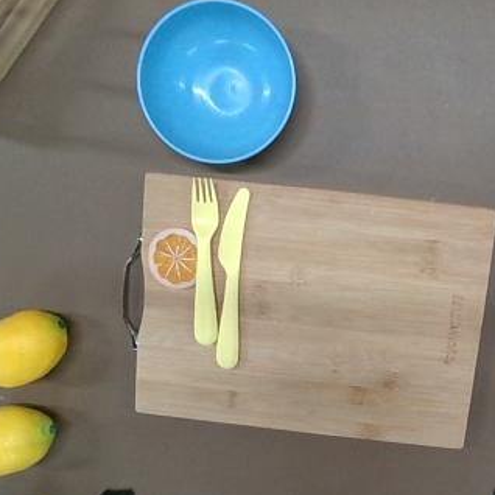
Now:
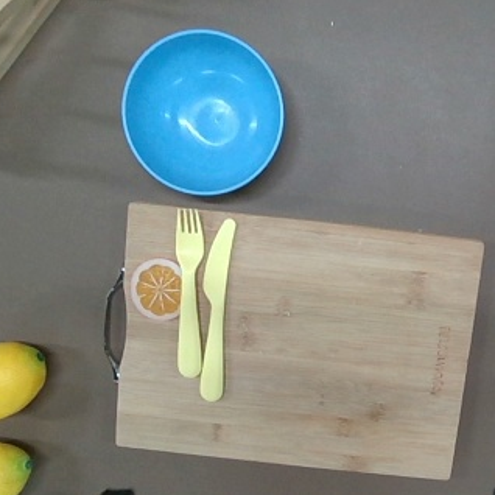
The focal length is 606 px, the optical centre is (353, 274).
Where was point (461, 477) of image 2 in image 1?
[474, 446]
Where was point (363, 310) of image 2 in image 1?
[376, 279]
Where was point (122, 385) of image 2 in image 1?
[140, 352]
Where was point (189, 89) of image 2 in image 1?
[202, 59]
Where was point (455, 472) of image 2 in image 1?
[468, 441]
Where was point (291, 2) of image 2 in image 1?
out of view
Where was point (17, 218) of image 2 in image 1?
[38, 189]
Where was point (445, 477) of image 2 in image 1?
[459, 445]
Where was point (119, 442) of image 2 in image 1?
[138, 409]
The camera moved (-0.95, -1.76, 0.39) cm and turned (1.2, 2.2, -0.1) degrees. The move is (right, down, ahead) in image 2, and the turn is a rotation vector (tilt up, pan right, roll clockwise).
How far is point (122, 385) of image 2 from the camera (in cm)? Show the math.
In image 1: (140, 352)
Lens distortion: small
Without the rotation = (140, 352) rotated by (-1.2, -2.2, 0.1) degrees = (113, 366)
Disparity in y = 366 − 385 = -19 px
Pixels from centre = 366 − 274 = 92 px
Depth = (focal length × move down − pixels from centre × move ahead) ÷ disparity = (606 × (-1.76) − 92 × 0.39) ÷ (-19) = (-1066.56 − 35.88) ÷ (-19) = -1102.44 ÷ (-19) = 58.0 cm
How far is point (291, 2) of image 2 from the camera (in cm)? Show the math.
In image 1: out of view, so can't triangulate
Depth ≈ 53.7 cm
